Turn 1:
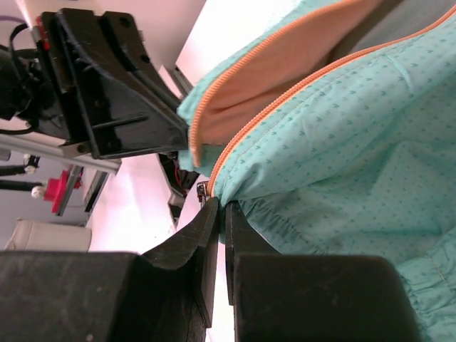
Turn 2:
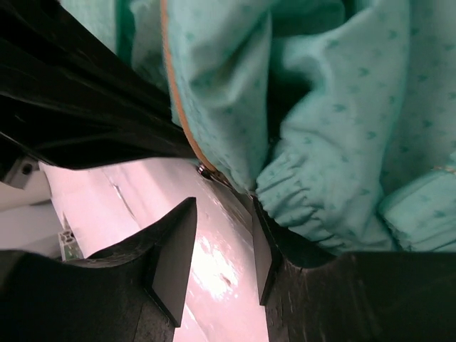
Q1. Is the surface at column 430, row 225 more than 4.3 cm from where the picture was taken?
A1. Yes.

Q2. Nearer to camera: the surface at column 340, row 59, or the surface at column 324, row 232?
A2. surface at column 340, row 59

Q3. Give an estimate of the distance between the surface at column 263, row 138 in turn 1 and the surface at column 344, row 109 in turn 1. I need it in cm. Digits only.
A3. 4.0

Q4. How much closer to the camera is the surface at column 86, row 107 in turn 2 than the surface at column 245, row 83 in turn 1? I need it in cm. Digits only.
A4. 4.7

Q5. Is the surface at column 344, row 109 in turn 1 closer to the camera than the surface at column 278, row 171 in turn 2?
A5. No.

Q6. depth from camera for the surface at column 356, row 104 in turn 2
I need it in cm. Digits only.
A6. 8.1

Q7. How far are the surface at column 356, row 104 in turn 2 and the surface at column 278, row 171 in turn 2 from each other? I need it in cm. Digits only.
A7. 3.6

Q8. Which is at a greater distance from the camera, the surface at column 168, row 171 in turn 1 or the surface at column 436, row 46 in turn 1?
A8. surface at column 168, row 171 in turn 1

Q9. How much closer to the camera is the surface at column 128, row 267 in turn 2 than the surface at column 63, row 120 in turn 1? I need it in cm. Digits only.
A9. 14.1

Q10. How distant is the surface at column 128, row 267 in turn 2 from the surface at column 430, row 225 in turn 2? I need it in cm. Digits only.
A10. 8.6

